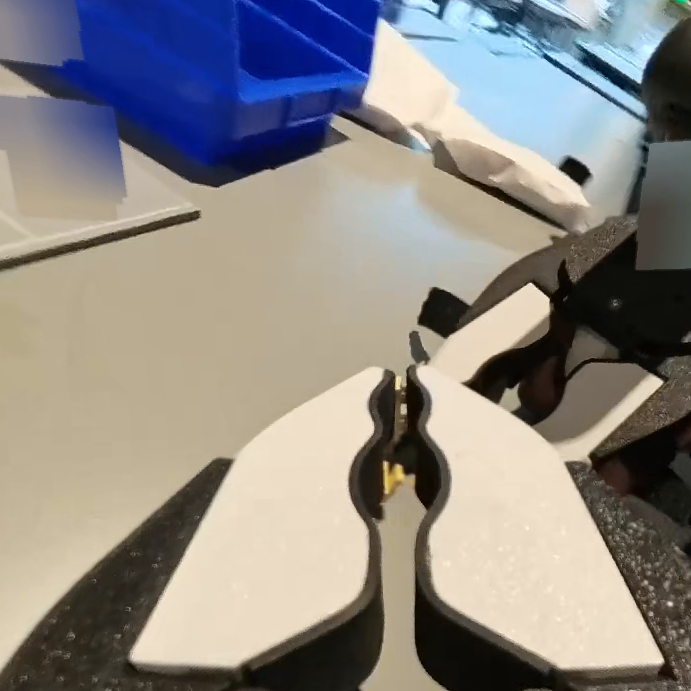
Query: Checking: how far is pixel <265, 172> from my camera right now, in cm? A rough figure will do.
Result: It's 40cm away.
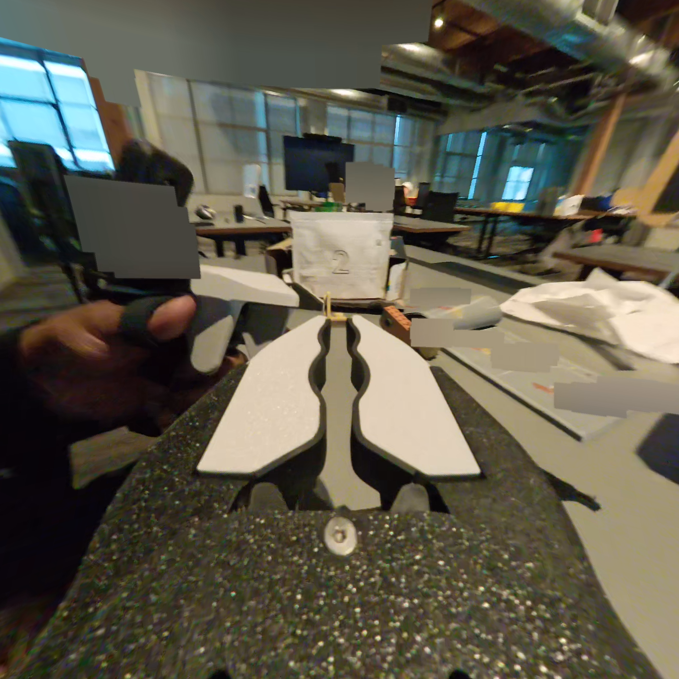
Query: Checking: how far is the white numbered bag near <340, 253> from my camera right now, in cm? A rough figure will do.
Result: It's 49cm away.
